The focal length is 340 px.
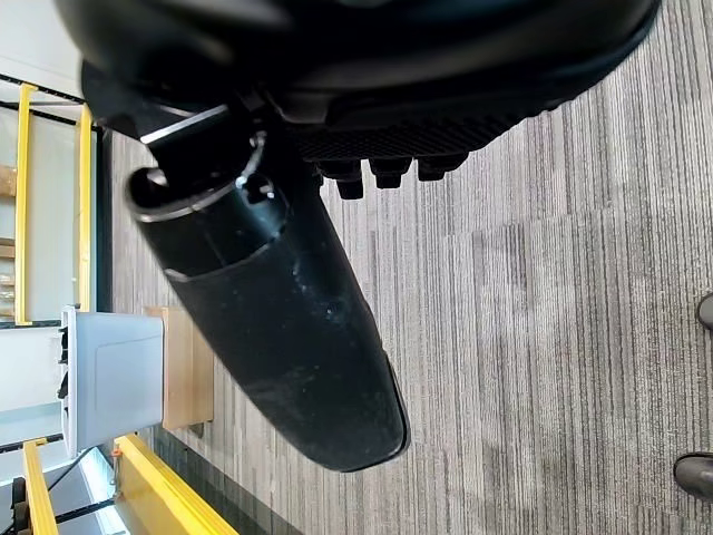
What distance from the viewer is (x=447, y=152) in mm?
73

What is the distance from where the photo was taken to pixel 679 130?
505 mm

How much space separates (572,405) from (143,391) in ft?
4.847

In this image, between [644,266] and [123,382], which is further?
[123,382]

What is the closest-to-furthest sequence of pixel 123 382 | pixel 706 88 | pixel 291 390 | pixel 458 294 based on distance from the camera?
pixel 291 390
pixel 706 88
pixel 458 294
pixel 123 382

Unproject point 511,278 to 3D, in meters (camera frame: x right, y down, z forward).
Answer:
(0.309, -0.001, 0.666)

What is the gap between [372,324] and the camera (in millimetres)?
95

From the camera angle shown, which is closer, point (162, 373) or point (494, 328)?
point (494, 328)

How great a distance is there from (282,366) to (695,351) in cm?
64.9

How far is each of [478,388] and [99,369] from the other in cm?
134.0

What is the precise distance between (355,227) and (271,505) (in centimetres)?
104.3

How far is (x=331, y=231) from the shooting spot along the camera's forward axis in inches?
3.23

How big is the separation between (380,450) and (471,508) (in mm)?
767

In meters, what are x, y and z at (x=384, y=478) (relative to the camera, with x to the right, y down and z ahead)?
(0.076, 0.507, 0.855)

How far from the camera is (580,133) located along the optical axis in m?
0.597

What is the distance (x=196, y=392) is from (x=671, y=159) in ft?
5.449

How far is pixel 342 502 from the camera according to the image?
957mm

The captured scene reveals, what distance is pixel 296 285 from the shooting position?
0.244 ft

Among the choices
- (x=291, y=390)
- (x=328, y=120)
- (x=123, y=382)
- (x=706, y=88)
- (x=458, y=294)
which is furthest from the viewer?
(x=123, y=382)

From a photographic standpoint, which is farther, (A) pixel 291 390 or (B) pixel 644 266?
(B) pixel 644 266

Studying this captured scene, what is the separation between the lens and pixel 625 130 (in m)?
0.552

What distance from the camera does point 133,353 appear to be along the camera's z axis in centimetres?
135.4

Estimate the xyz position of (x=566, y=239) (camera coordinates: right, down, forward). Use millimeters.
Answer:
(377, -70, 603)
